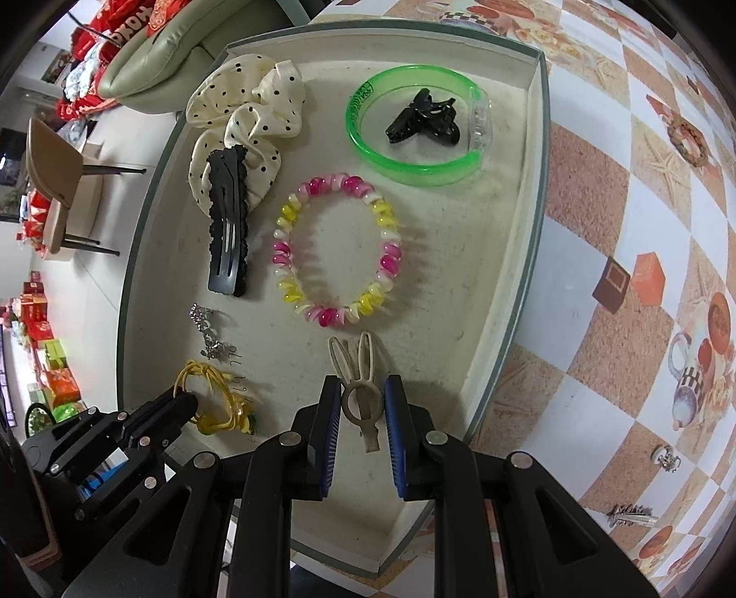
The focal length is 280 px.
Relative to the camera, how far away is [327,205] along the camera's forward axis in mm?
133

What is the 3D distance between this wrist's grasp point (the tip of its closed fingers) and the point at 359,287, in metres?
0.049

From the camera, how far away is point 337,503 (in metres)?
0.139

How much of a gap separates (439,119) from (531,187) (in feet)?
0.180

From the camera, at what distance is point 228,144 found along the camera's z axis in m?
0.118

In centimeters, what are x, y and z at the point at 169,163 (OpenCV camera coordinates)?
(-12.6, -10.0, 13.6)

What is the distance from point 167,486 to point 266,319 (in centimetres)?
10.1

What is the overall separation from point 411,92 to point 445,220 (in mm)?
81

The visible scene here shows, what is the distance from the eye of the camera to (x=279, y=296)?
0.140 m

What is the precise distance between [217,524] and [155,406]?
0.393 ft

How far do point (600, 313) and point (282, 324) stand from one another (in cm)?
16.4

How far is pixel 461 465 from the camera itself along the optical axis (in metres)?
0.064

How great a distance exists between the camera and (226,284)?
0.141m

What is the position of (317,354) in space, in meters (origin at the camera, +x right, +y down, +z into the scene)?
(-0.021, 0.020, 0.137)

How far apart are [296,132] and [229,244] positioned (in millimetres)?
69

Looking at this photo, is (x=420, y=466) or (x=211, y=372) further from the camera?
(x=211, y=372)

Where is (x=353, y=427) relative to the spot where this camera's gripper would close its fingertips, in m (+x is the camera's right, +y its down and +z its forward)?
(-0.005, 0.020, 0.005)

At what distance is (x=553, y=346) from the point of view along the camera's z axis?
0.370 feet

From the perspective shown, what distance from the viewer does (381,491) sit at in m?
0.132

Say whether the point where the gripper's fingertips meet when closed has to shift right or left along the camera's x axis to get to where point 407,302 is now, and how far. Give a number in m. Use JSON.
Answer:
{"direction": "right", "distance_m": 0.020}

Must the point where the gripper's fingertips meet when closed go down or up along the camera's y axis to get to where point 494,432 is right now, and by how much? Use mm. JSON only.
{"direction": "down", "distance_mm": 22}

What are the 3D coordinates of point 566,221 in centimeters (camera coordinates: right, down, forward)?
(10.2, -4.6, 10.9)

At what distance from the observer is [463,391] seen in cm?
12.0

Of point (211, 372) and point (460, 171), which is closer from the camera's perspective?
point (460, 171)

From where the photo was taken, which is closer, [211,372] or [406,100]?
[406,100]
